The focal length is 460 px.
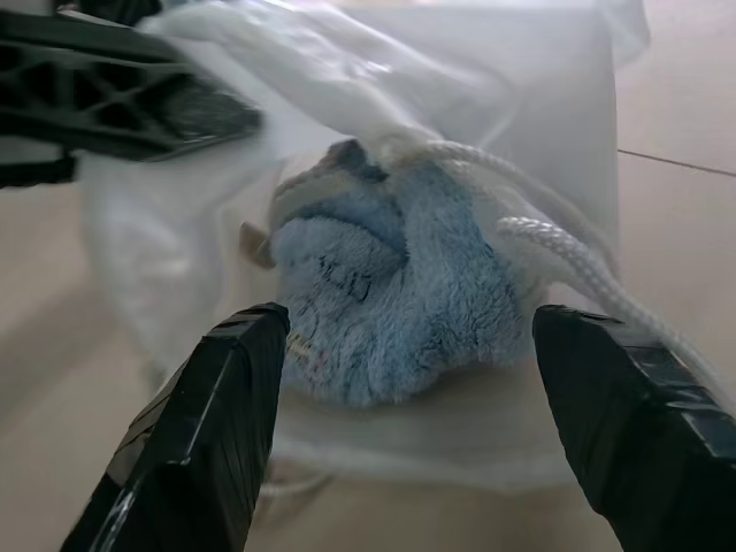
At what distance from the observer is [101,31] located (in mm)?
100

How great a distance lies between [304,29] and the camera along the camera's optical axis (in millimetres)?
122

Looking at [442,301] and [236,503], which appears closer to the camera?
[236,503]

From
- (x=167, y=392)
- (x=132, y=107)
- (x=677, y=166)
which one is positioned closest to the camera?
(x=167, y=392)

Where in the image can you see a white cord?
(591, 263)

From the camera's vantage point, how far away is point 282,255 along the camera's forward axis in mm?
145

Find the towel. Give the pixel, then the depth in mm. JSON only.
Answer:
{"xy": [397, 293], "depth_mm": 133}

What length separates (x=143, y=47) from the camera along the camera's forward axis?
102mm

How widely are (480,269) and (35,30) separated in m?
0.117

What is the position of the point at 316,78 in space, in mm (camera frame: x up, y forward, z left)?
(51, 116, 12)

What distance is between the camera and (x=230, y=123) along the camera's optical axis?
116 mm

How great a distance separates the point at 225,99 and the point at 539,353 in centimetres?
9.5

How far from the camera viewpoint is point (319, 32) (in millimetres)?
124

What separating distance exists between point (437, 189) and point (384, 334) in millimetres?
42

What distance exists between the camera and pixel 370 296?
13.7cm

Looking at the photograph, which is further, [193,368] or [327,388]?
[327,388]

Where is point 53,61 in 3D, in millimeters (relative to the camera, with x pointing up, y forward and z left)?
(48, 101, 69)

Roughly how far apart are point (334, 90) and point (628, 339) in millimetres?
88

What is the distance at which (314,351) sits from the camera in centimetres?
13.4
